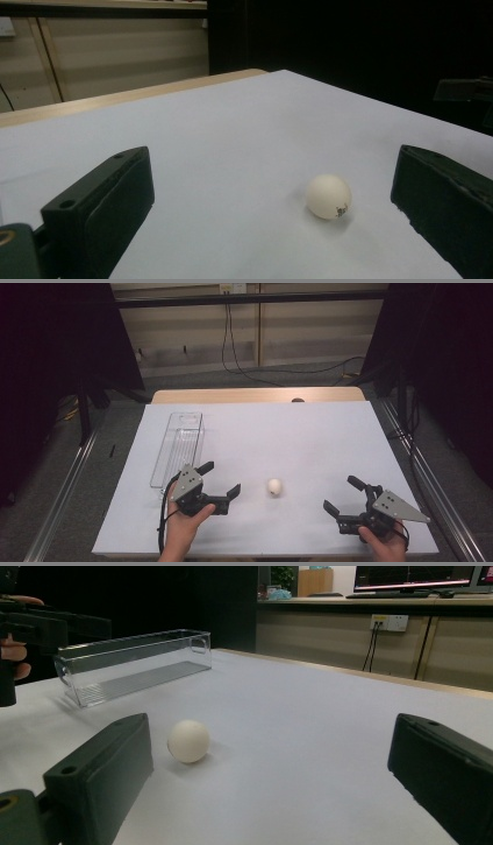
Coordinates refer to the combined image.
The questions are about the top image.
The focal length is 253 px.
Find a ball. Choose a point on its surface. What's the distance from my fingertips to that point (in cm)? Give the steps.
Where the fingertips would meet: at (268, 156), depth ≈ 11.4 cm
Ball: at (328, 196), depth ≈ 21.0 cm
Forward = object depth - fingertip depth = 21.0 - 11.4 = 9.6 cm
Right of the fingertips ≈ 5.9 cm
Down from the fingertips ≈ 3.9 cm
Distance = sqrt(forward^2 + right^2 + down^2) = sqrt(9.6^2 + 5.9^2 + 3.9^2) = 11.9 cm
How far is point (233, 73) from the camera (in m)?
0.65
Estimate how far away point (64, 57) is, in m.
1.22
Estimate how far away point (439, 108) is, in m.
0.73
